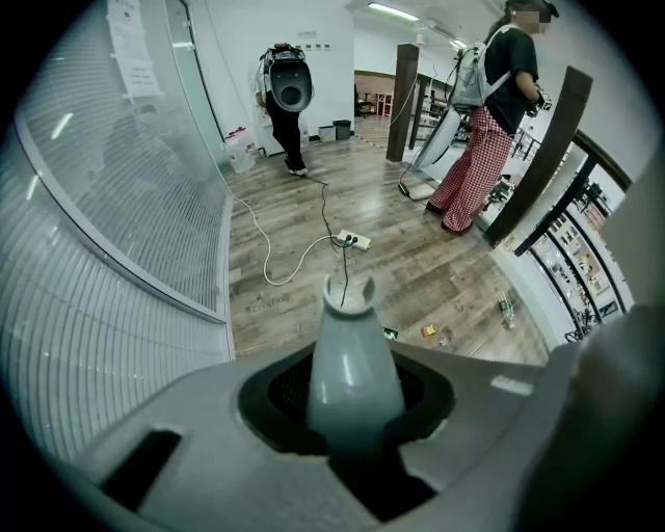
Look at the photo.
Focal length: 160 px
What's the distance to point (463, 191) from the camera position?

0.776 m

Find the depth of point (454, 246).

0.928 m

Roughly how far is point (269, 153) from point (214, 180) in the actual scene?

1.260 m

